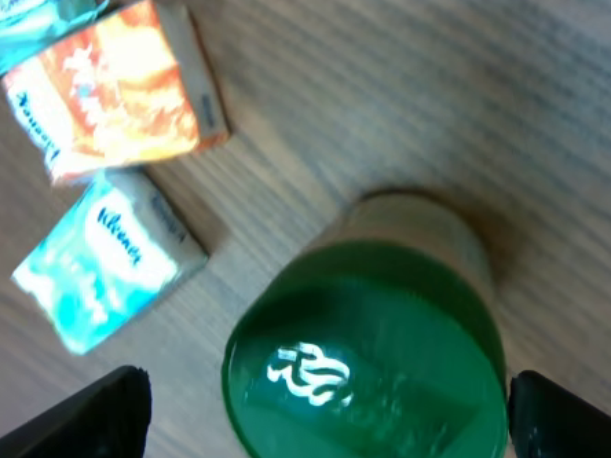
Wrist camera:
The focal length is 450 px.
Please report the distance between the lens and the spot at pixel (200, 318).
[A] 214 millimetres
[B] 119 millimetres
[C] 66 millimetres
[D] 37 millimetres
A
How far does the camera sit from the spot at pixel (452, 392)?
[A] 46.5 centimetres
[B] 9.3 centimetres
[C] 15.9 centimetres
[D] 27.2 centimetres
B
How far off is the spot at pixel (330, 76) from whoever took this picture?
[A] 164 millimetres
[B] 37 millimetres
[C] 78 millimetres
A
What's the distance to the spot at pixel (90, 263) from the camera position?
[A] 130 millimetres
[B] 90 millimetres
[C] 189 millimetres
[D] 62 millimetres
C
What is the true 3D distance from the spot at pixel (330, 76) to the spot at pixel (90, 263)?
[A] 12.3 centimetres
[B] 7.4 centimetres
A
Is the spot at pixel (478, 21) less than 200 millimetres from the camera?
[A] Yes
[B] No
A
